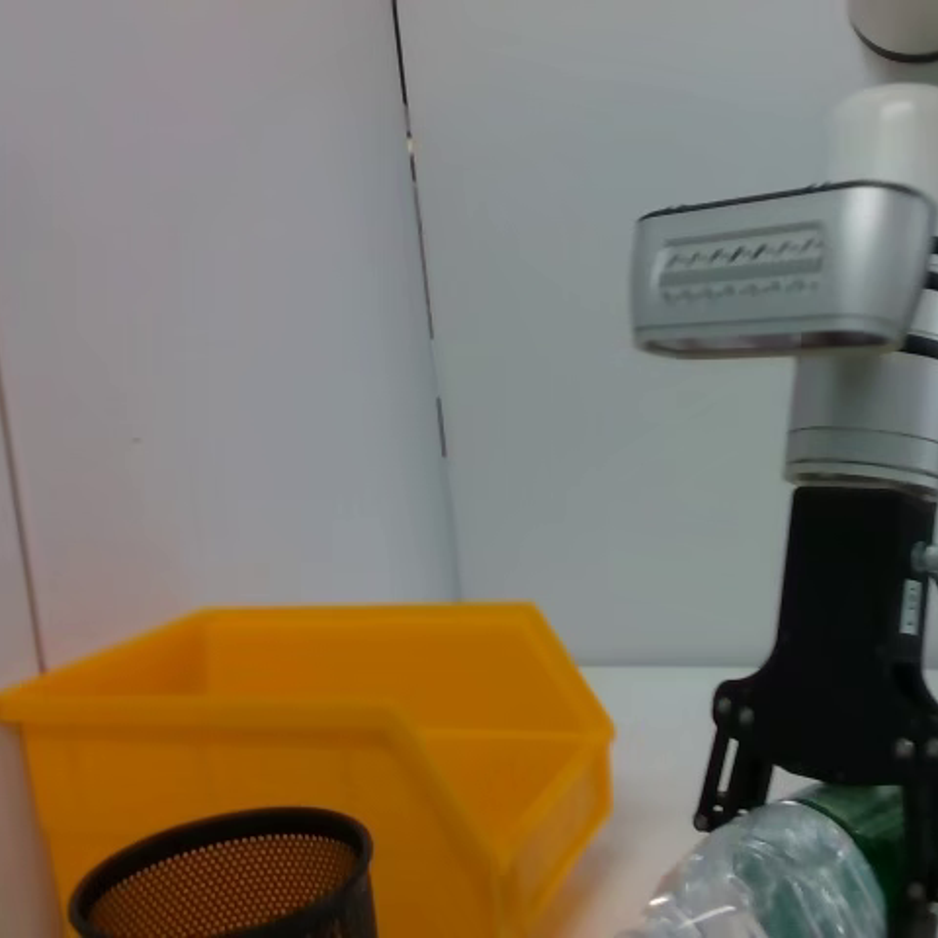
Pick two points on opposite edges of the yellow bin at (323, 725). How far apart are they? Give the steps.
True size ≈ 23.4 cm
Opposite edges: (26, 769), (608, 769)
Apparent size = 608 - 26 = 582 px
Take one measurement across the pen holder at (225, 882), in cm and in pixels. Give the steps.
True size ≈ 8.1 cm
Opposite edges: (88, 872), (370, 872)
Apparent size = 370 - 88 = 282 px
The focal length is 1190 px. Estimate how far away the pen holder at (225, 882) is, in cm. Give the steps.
Depth = focal length × true size / apparent size = 1190 × 8.1 / 282 = 34.2 cm
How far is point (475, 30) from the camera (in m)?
0.79
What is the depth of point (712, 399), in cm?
78.3
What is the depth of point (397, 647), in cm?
54.8
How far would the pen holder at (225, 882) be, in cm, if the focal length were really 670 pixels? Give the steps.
Depth = focal length × true size / apparent size = 670 × 8.1 / 282 = 19.2 cm
